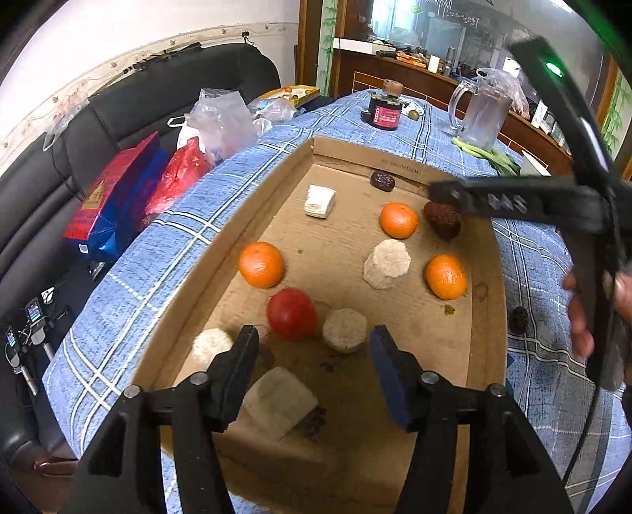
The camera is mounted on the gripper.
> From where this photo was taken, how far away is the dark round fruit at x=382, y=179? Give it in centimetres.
24.3 centimetres.
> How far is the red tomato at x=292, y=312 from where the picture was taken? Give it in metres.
0.136 metres.
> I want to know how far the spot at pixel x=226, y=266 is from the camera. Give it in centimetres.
16.6 centimetres.
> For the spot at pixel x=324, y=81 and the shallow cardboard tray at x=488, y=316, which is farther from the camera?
The spot at pixel x=324, y=81.
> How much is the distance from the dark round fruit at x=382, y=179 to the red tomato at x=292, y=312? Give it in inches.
7.2 inches.
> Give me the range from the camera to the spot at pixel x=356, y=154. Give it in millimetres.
244 millimetres.
